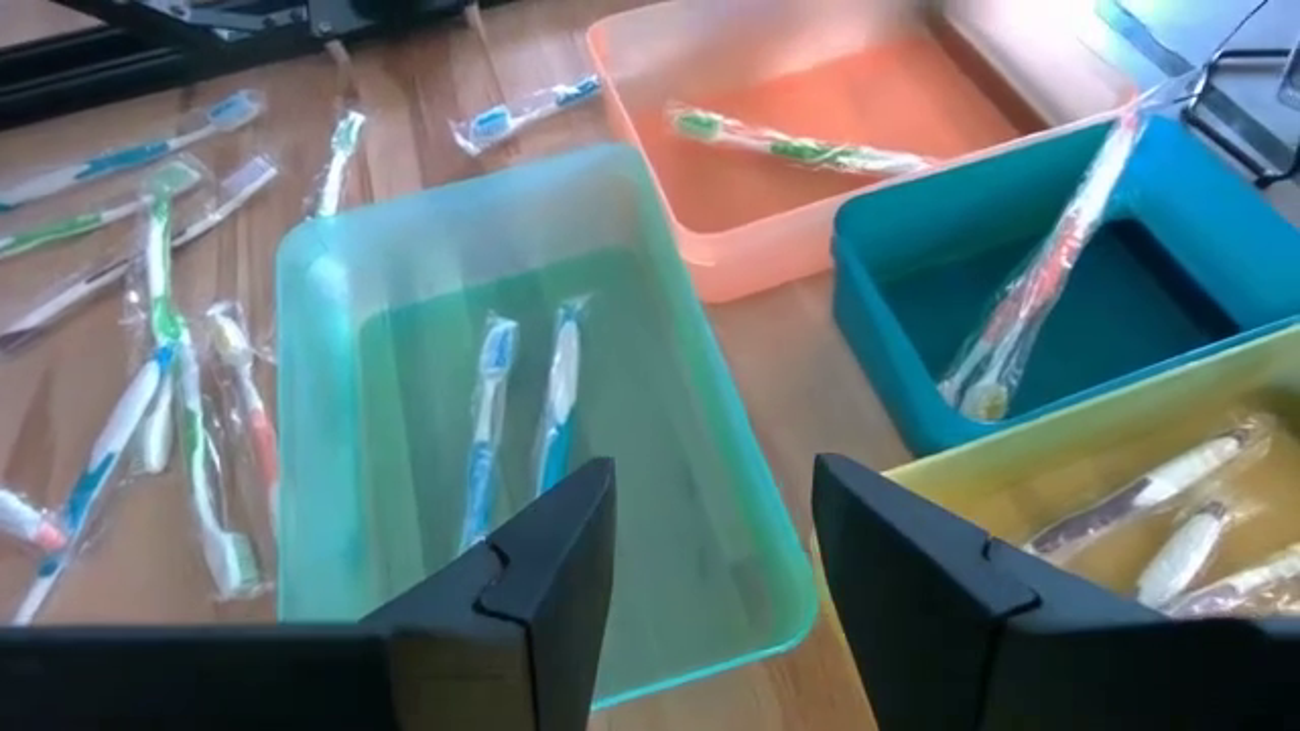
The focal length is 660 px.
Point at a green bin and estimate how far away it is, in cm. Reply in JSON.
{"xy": [510, 409], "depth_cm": 33.8}
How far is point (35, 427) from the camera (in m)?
0.349
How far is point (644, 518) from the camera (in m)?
0.303
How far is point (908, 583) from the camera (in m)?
0.073
